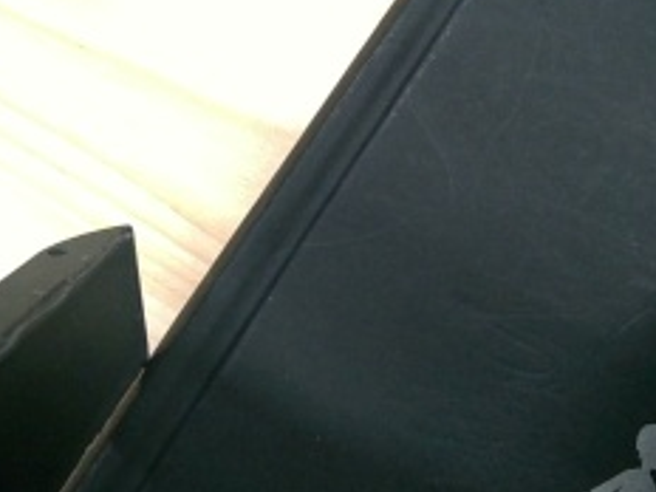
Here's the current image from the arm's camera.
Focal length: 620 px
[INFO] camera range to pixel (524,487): 9.9 cm.
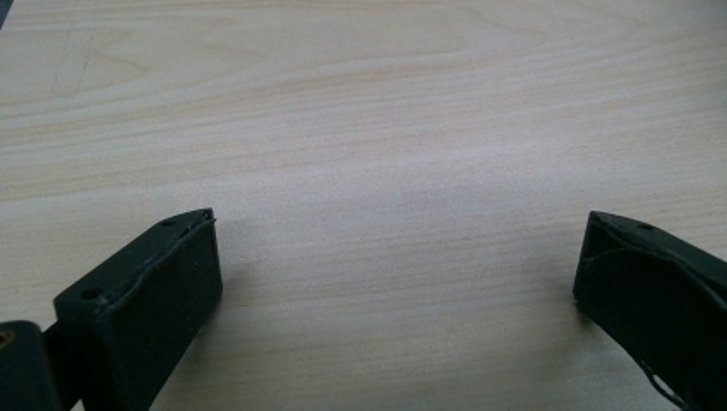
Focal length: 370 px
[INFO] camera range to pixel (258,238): 10.6 cm.
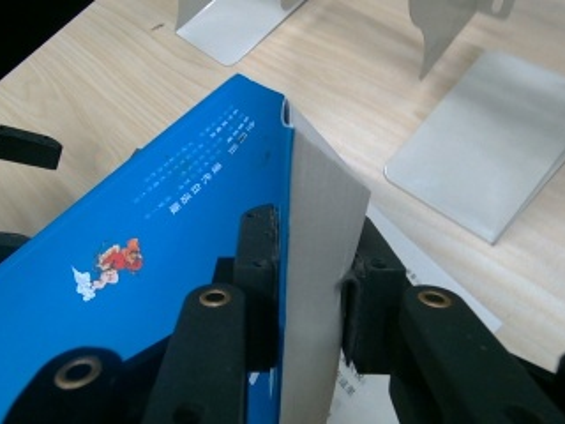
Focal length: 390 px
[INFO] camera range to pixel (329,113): 30.1 cm.
